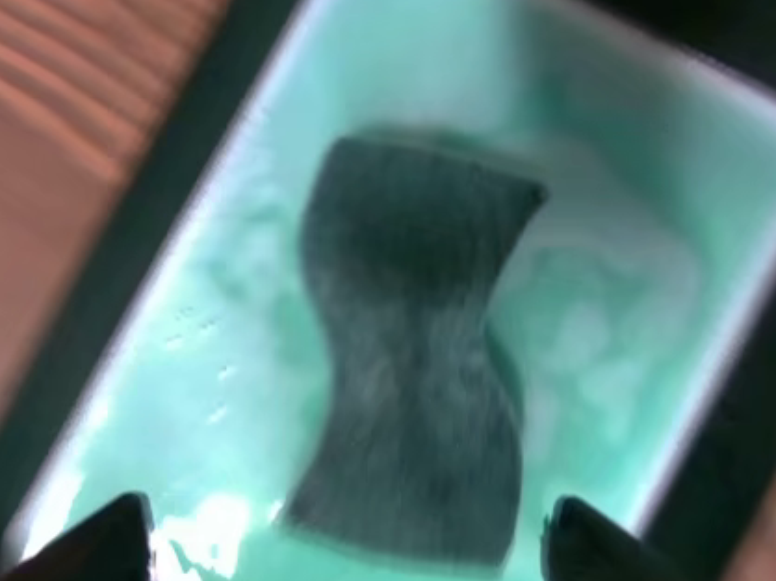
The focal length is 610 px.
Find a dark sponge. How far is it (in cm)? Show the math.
Location: (422, 398)
Edge pixels: (394, 556), (428, 146)
Span in the image = √((428 - 394)² + (556 - 146)²) = 411 px
True span ≈ 11.2 cm
Distance = focal length · true span / span in the image = 610 · 11.2 / 411 = 16.6 cm
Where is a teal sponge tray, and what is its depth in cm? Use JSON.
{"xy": [216, 258], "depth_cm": 19.3}
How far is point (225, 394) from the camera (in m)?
0.192
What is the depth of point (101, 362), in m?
0.192
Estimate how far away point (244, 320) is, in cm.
19.2
